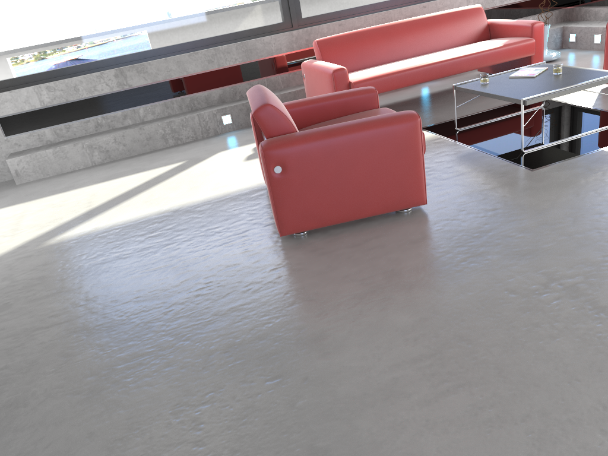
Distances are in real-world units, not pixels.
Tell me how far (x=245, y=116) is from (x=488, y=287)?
453 centimetres

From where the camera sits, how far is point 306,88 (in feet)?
20.4

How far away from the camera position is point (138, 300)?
10.3 feet

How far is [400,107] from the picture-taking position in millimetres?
6173

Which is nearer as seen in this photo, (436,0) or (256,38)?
(256,38)

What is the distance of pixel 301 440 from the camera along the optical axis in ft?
6.48

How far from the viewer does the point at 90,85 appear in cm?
613

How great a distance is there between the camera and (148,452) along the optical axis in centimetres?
205

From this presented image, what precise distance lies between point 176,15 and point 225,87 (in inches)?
39.3

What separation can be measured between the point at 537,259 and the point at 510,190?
95 cm

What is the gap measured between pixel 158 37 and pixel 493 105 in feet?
13.0

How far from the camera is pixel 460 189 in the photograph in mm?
3786

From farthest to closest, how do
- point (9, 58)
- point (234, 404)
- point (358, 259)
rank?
point (9, 58) > point (358, 259) > point (234, 404)

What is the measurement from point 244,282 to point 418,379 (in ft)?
4.24

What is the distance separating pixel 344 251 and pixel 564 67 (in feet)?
10.0

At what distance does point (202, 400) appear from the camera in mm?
2260

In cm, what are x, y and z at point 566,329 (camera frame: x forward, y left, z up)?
(227, -113, -44)

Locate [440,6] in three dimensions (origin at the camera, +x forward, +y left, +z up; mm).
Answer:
(7155, -1860, 3005)

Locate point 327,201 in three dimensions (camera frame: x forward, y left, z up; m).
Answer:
(3.41, -0.15, 0.17)

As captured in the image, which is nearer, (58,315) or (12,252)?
(58,315)

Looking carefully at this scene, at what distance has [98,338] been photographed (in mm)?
2834

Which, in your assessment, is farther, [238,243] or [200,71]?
[200,71]

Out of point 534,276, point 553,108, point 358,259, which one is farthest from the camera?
point 553,108
